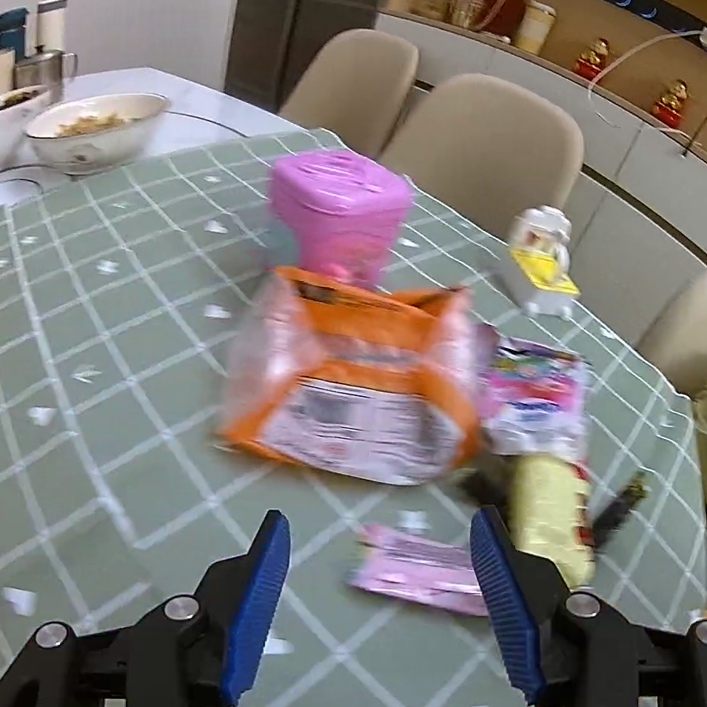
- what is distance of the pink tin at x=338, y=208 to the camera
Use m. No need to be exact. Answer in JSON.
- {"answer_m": 0.25}
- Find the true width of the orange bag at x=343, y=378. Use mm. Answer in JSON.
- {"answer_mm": 140}
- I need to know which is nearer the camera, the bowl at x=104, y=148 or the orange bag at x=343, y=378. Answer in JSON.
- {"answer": "orange bag"}
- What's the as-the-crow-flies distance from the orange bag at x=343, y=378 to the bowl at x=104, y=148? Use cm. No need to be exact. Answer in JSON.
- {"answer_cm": 37}
